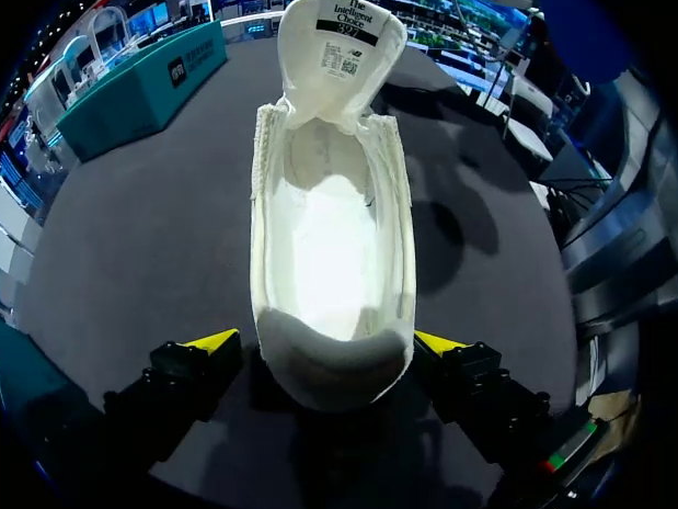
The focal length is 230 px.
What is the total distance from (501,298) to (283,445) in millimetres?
233

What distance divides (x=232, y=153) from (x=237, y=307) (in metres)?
0.184

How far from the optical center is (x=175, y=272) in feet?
0.572

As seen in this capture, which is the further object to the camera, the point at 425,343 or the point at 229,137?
the point at 229,137

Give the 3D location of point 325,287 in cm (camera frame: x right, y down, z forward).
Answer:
(-1.0, 2.4, 16.7)

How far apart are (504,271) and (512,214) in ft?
0.296

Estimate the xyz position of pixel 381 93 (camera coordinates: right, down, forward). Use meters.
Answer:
(0.074, -0.274, 0.323)

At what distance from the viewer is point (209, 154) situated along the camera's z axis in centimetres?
23.7

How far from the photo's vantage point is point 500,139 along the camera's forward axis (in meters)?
0.309

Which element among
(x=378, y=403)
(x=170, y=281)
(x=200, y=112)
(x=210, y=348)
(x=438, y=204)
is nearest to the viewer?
(x=210, y=348)

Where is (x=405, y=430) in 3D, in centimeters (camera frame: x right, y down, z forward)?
(5.2, 13.7, 13.7)

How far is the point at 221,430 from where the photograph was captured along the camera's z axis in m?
0.125

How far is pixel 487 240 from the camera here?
21.2cm

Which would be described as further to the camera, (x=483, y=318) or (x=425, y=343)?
(x=483, y=318)

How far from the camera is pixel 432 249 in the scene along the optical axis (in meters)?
0.202

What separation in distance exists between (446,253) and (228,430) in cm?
24.3

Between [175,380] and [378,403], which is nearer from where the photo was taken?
[175,380]

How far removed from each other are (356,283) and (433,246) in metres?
0.087

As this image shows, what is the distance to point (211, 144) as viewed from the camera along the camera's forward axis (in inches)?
9.67

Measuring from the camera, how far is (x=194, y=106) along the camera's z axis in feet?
0.958

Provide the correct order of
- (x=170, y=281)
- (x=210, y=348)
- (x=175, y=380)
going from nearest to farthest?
(x=175, y=380), (x=210, y=348), (x=170, y=281)

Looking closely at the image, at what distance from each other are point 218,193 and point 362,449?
0.268 metres

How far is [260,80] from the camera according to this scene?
1.087 feet
